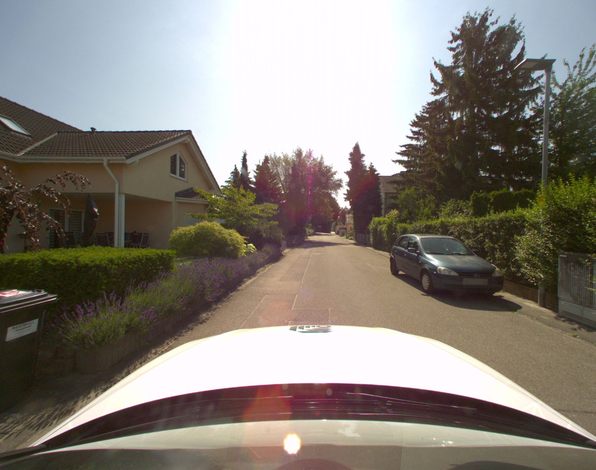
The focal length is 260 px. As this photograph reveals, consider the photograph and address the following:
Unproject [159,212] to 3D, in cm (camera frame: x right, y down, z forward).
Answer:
(-701, -117, 1322)

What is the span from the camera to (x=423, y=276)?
20.8ft

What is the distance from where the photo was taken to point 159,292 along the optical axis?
370cm

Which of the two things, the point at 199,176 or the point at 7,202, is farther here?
the point at 199,176

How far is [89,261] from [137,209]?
11837mm

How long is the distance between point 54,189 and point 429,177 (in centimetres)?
2368

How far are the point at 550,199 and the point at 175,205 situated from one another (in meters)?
14.2

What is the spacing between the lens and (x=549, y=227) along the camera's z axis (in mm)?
4774

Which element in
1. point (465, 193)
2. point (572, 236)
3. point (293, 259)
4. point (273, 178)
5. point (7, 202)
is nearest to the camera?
point (572, 236)

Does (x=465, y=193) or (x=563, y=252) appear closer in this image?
(x=563, y=252)

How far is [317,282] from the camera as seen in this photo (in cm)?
710

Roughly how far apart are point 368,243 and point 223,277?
21550mm

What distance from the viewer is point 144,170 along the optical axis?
36.2 ft

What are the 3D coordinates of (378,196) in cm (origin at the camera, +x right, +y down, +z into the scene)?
(1028, -485, 3187)

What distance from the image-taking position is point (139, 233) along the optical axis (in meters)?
12.8

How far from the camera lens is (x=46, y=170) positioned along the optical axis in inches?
397

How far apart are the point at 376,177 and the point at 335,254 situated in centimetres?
2011

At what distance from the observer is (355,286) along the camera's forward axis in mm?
6499

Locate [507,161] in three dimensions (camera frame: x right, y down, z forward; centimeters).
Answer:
(1490, -521, 1751)

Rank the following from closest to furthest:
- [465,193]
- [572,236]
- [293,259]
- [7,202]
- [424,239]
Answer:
[572,236], [7,202], [424,239], [293,259], [465,193]

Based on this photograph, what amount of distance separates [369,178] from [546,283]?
90.2ft

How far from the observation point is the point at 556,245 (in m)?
4.76

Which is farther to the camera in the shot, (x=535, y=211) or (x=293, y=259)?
(x=293, y=259)
